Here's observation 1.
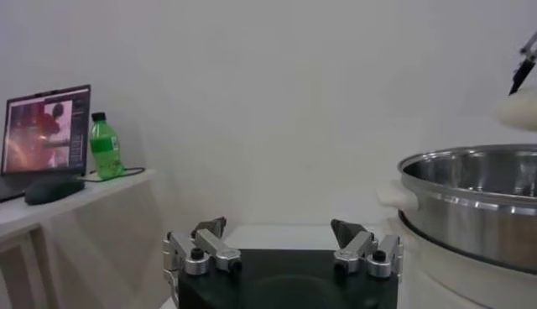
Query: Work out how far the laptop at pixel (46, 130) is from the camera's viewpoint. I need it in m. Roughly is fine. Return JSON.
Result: {"estimate_m": 0.81}
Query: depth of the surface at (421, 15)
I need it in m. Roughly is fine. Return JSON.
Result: {"estimate_m": 0.61}
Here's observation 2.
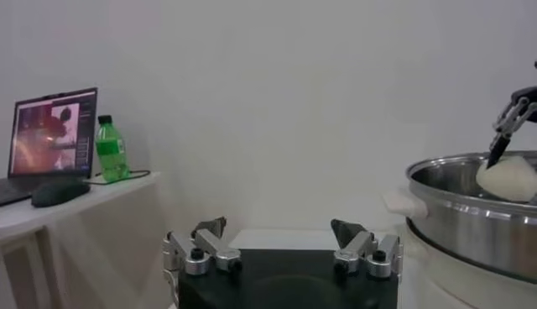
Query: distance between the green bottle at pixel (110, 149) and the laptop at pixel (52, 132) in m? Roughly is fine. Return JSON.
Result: {"estimate_m": 0.29}
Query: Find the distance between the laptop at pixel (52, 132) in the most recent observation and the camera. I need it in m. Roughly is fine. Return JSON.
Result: {"estimate_m": 0.82}
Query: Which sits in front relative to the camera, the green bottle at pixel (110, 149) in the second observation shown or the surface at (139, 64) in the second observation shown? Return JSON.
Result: {"estimate": "green bottle at pixel (110, 149) in the second observation shown"}
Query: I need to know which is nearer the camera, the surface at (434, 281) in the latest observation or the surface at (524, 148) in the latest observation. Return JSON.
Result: {"estimate": "surface at (434, 281) in the latest observation"}
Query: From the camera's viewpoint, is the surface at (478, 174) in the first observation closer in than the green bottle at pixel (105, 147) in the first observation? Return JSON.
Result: {"estimate": true}
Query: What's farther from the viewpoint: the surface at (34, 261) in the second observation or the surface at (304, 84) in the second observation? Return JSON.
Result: {"estimate": "surface at (34, 261) in the second observation"}
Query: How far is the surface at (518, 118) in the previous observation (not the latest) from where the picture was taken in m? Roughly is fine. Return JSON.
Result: {"estimate_m": 0.35}
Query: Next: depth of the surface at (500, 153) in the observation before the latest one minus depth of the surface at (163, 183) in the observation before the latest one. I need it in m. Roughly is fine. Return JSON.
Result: {"estimate_m": -0.46}
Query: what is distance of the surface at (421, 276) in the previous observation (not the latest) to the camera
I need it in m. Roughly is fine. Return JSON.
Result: {"estimate_m": 0.37}
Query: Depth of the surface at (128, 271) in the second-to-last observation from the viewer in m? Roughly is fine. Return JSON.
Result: {"estimate_m": 1.05}
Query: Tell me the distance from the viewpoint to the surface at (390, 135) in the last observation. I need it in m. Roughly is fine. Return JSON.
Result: {"estimate_m": 0.67}
